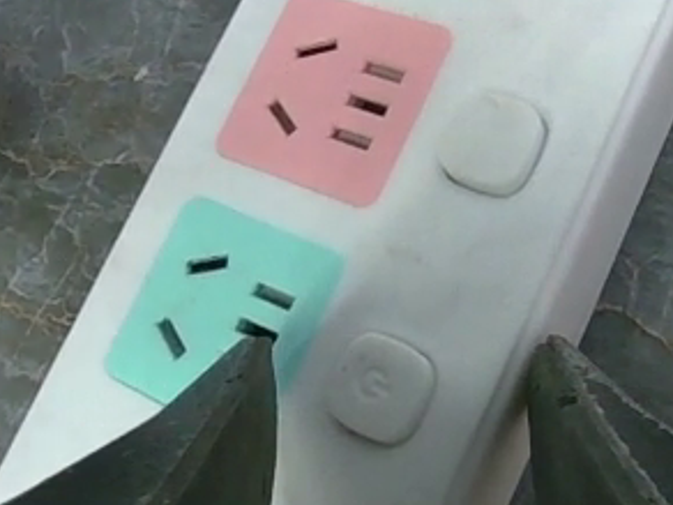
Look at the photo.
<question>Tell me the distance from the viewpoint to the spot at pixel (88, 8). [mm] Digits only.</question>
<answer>242</answer>
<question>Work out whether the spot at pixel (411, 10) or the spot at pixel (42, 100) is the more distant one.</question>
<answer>spot at pixel (42, 100)</answer>
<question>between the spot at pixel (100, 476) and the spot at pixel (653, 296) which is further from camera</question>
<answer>spot at pixel (653, 296)</answer>
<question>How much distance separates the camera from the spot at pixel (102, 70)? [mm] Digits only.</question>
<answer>234</answer>
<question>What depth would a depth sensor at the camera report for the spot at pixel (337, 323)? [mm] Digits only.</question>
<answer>157</answer>
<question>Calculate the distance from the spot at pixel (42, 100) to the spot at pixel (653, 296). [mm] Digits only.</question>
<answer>149</answer>
